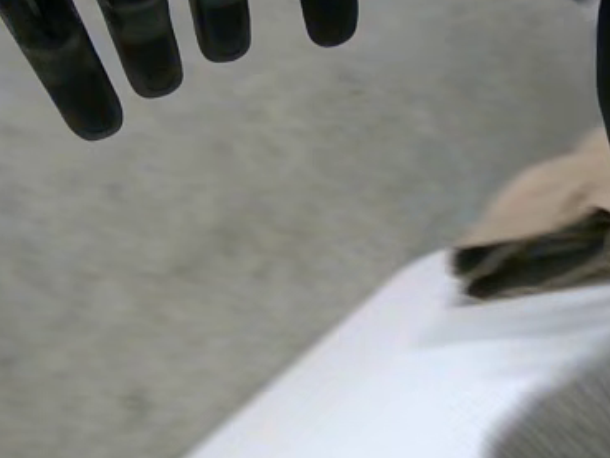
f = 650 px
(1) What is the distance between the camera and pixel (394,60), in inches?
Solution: 39.4 inches from the camera.
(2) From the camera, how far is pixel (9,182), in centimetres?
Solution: Looks like 59.8 centimetres.
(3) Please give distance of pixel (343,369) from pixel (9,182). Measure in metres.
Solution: Around 0.350 metres, point to point.
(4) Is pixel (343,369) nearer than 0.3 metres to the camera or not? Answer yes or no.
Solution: no
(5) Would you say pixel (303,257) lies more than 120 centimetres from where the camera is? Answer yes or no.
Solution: no
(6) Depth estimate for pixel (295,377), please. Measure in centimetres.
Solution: Depth: 68.4 centimetres.
